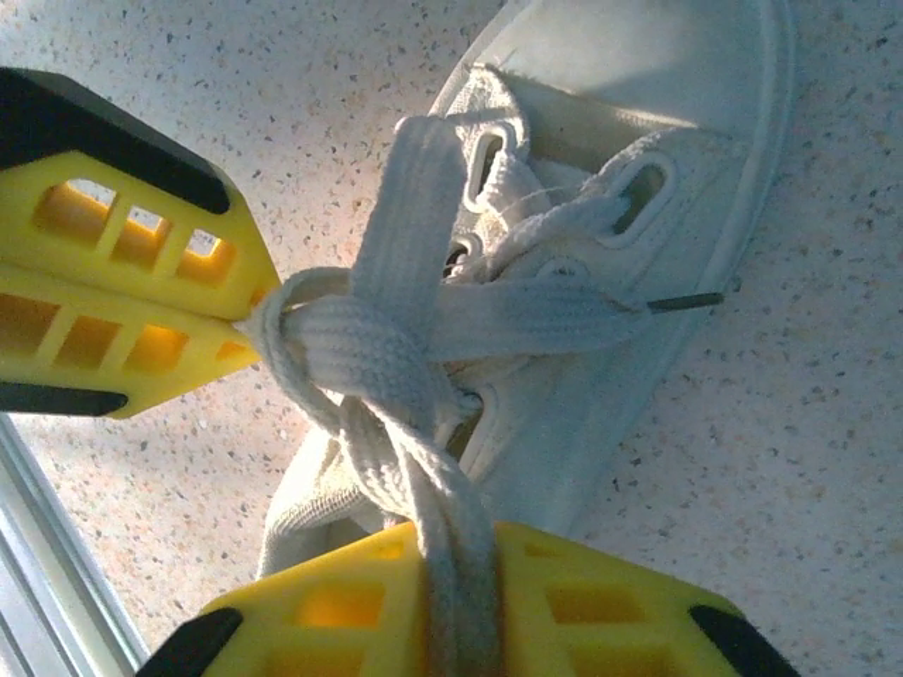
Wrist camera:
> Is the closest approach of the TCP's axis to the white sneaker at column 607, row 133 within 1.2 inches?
no
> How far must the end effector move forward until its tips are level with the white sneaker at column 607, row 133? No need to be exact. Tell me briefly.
Around 3 inches to go.
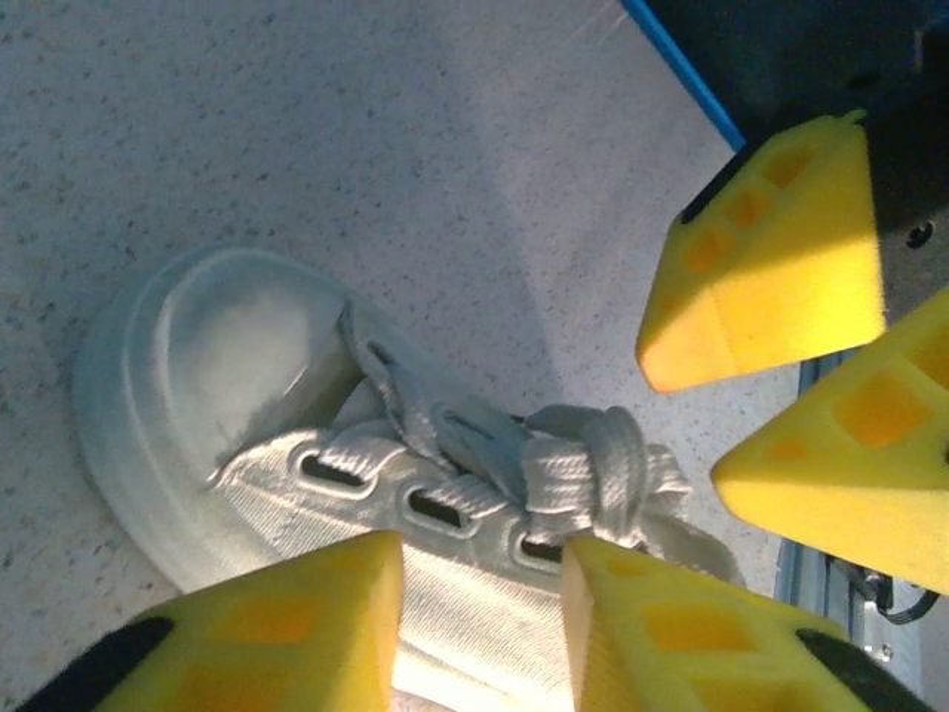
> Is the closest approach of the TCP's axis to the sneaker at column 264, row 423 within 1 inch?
no
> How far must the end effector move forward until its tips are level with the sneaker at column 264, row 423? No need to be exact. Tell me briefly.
Around 2 inches to go.
